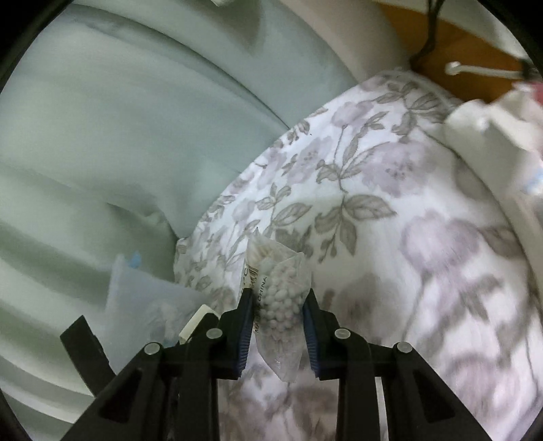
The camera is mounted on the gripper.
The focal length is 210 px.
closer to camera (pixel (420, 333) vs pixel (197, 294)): pixel (420, 333)
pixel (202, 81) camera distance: 185 mm
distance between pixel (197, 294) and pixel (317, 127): 309 mm
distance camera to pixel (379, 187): 162 mm
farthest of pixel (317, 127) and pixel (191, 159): pixel (191, 159)
